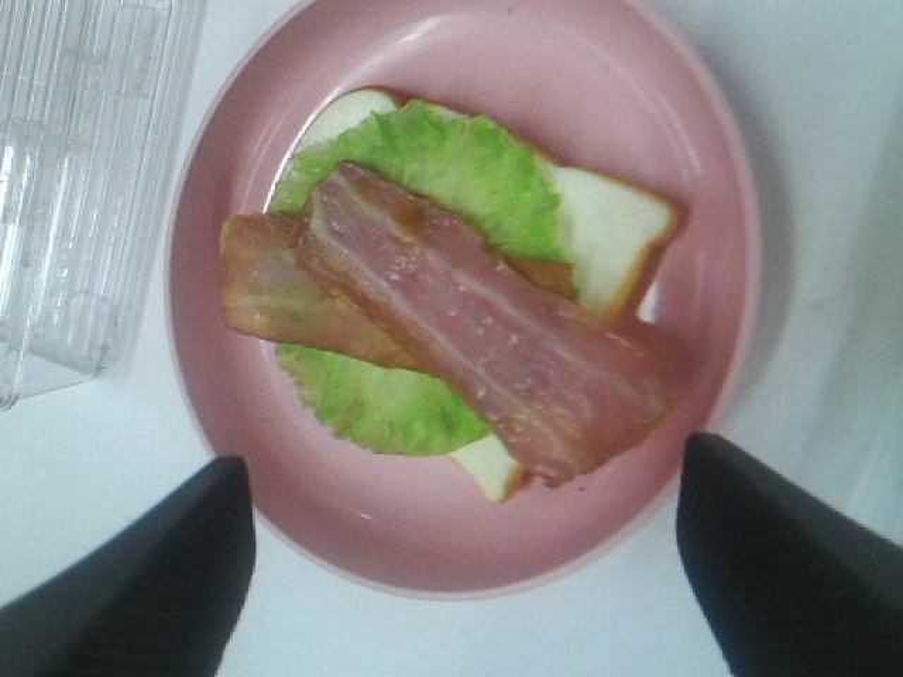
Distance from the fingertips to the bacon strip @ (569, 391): 9.4 cm.
